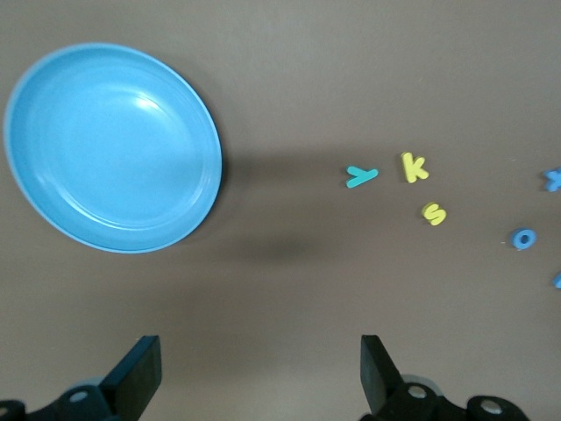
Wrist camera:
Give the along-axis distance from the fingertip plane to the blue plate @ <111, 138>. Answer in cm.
17.8cm
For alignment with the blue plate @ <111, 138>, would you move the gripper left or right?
left
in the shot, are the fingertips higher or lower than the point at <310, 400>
higher
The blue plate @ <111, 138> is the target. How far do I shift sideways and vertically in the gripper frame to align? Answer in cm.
15.8cm left, 12.2cm up
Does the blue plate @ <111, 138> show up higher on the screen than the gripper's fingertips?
yes
